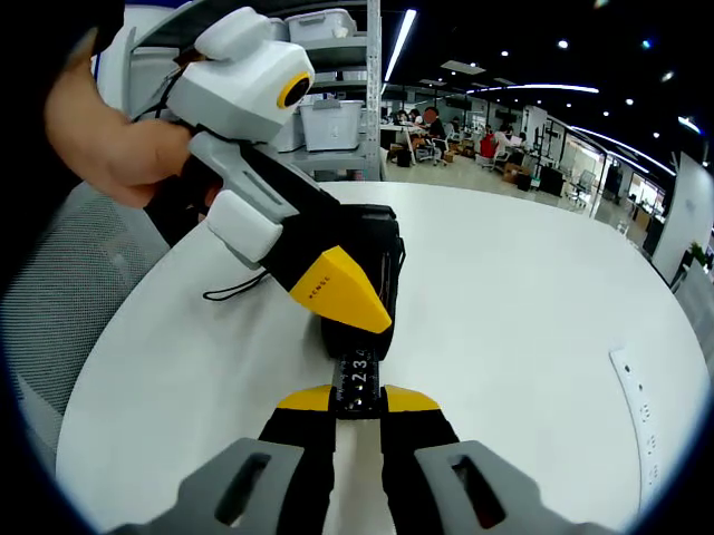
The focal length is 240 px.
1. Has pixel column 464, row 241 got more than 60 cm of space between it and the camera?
No.
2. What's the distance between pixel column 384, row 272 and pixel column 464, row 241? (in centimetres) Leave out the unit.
20
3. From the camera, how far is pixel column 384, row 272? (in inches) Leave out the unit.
5
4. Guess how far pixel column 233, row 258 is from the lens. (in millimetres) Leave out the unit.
254
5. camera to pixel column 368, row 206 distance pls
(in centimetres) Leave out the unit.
14
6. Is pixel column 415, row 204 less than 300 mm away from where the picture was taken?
No.
